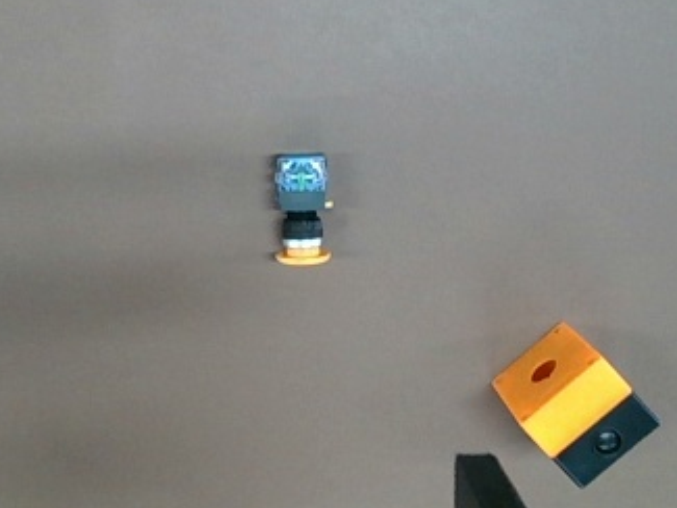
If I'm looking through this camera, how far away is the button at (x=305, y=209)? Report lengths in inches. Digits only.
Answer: 22.1
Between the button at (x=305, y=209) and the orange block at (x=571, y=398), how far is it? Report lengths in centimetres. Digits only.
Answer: 21.7
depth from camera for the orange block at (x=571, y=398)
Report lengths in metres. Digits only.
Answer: 0.558
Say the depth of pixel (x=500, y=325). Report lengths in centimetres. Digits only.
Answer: 62.2
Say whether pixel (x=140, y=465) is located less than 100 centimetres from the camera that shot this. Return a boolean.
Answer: true
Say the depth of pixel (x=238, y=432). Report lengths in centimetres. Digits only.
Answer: 62.6
